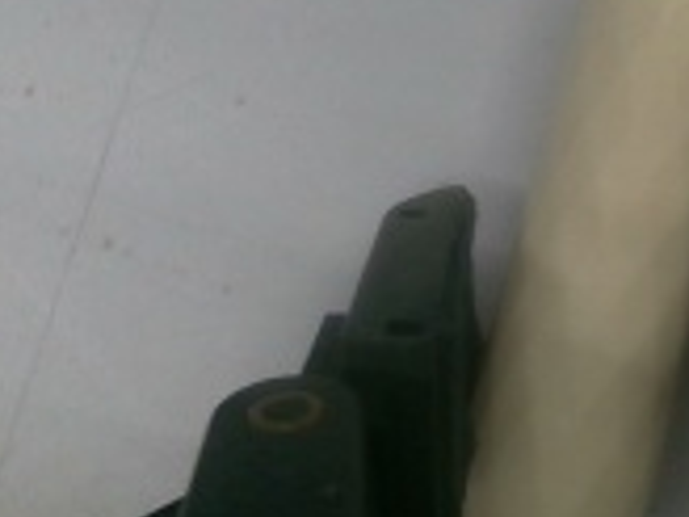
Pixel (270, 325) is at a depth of 11.6 cm.
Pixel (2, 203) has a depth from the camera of 12.5 cm.
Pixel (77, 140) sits 12.5 cm from the camera.
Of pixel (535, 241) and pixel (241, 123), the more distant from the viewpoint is pixel (241, 123).
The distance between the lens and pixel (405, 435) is 7.2 cm.
